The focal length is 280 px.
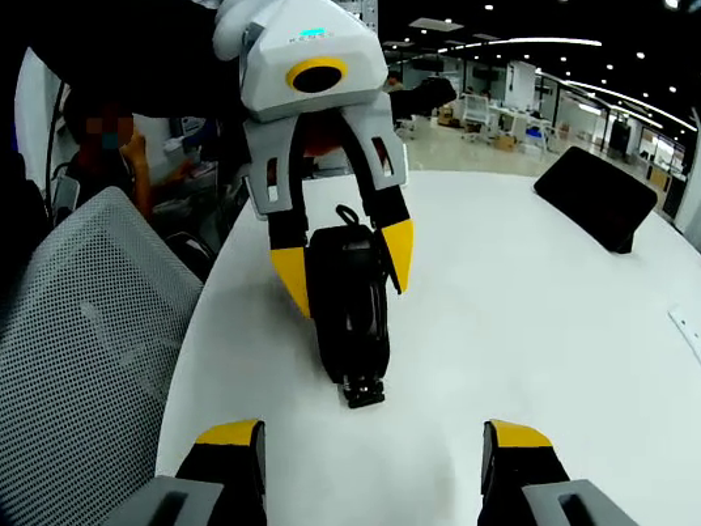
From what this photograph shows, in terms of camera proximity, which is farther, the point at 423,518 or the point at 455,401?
the point at 455,401

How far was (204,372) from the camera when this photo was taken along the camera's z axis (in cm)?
18.7

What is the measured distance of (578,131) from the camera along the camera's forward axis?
341.2cm

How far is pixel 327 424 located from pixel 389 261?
0.368ft

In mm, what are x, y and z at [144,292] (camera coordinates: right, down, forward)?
(-206, 24, 219)

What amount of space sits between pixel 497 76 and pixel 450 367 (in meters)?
6.005

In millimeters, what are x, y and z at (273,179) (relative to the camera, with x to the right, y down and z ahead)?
(-48, -52, 165)

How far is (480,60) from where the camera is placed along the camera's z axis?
12.717ft

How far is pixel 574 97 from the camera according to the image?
3.168m

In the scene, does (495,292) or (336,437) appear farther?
(495,292)

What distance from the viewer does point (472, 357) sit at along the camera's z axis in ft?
0.604

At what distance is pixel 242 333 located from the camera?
219mm

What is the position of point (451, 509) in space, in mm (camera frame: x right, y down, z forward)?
(54, 137, 101)

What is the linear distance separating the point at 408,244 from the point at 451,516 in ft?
0.556

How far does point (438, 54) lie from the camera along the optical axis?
3.970 m

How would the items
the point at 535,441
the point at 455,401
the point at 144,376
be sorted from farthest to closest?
the point at 144,376
the point at 455,401
the point at 535,441

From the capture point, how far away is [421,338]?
0.204 m

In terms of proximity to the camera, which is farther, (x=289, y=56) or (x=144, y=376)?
(x=144, y=376)

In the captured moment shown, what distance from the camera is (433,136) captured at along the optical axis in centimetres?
366.3

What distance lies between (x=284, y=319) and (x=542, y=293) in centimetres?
24.9

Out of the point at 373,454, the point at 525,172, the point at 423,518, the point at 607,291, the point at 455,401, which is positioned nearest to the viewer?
the point at 423,518

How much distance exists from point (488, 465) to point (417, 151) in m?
3.391

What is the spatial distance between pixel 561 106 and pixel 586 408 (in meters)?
5.878
